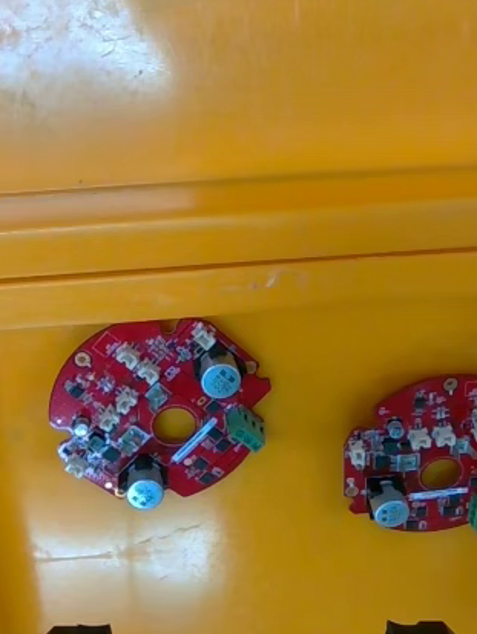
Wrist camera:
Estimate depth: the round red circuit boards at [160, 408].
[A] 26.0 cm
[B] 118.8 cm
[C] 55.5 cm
A

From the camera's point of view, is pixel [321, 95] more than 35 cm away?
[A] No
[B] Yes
A

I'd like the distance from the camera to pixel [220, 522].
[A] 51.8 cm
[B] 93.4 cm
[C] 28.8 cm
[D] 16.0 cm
C

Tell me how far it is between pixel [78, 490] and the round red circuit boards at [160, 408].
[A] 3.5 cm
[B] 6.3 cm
B

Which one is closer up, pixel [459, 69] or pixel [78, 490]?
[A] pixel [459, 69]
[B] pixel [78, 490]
A

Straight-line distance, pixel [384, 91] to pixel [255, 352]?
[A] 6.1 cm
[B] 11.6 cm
B

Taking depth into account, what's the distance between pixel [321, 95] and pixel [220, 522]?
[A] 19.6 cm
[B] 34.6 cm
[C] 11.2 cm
A

